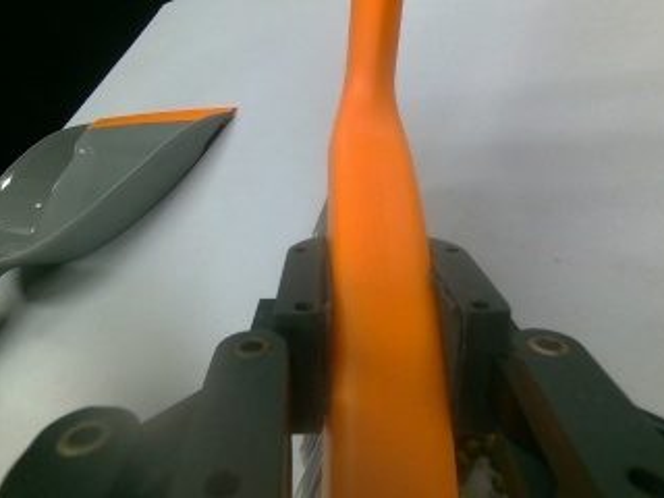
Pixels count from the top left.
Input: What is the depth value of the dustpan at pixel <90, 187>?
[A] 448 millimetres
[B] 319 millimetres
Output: [B]
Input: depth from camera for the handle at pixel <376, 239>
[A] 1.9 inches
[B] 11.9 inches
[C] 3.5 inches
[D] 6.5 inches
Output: [C]
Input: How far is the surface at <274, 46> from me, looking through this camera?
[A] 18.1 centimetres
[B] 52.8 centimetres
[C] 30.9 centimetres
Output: [C]
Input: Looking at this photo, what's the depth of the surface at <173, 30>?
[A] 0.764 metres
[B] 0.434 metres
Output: [B]
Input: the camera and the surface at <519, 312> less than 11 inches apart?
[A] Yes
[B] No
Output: [A]
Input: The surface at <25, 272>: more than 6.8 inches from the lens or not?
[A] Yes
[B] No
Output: [A]
